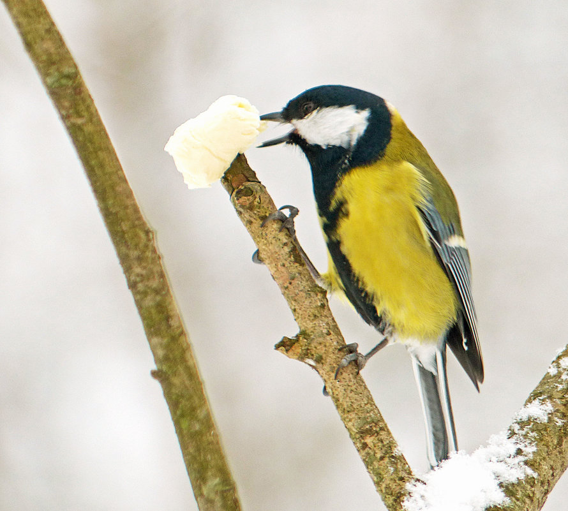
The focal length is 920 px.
1. Distance from the piece of fat at [214, 140] to the bird at [389, 240]? Answer in centimetres. Digits only.
7.5
2. please estimate depth for the piece of fat at [214, 140]
Answer in centimetres. Digits only.
26.6
3. What's the range from the camera to pixel [376, 156]? Answer in centimetres. Digits only.
31.4
4. What depth would a depth sensor at the camera report for the bird at [389, 240]? Answer in centimetres. Digits only.
30.7
5. How far are pixel [433, 399] and pixel [14, 6] from each other? Answer in centimetres. Digits only.
18.7
